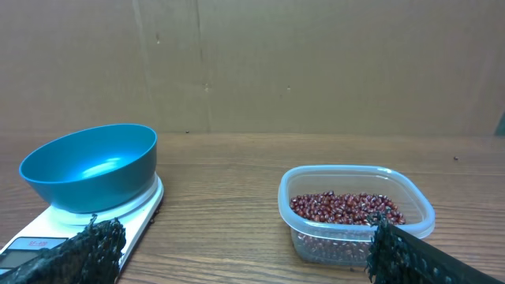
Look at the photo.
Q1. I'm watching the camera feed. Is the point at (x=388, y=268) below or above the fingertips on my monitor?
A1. below

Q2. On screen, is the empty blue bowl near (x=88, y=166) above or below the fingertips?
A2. above

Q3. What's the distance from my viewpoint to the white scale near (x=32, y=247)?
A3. approx. 303 mm

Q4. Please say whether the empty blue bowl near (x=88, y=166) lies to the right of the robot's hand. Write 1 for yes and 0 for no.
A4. 0

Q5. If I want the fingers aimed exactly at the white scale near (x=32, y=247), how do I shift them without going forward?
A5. left 260 mm, then down 170 mm

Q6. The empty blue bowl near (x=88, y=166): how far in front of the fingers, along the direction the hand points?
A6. approx. 281 mm

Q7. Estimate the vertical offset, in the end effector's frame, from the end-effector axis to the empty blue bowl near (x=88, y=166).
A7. down 137 mm

